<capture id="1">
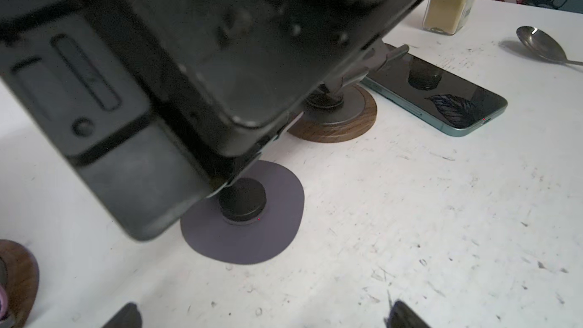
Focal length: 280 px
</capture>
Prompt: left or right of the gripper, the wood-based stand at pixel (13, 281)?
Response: Left

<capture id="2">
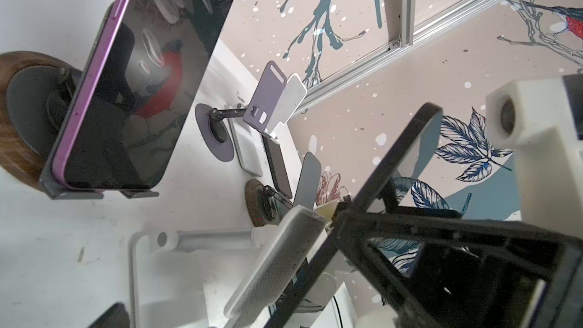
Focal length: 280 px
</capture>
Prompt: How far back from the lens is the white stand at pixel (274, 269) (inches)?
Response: Approx. 6.3 in

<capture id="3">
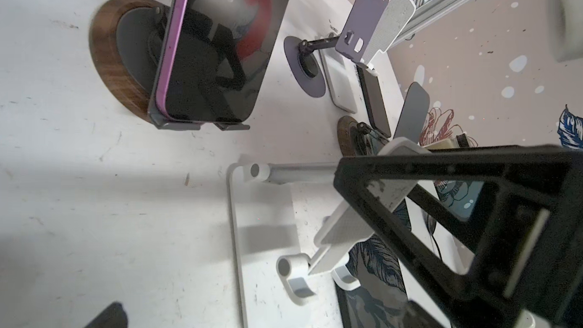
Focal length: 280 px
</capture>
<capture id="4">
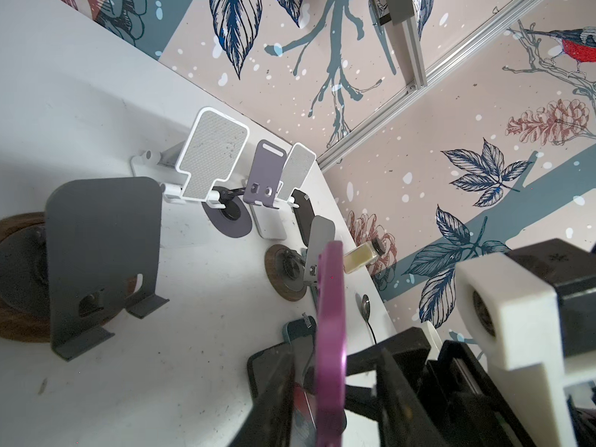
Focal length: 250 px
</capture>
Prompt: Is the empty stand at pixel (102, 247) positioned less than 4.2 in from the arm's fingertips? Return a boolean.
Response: False

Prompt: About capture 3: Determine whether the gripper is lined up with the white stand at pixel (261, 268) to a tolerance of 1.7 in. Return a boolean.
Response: False

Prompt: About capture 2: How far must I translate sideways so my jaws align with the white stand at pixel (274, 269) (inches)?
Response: Right by 0.3 in

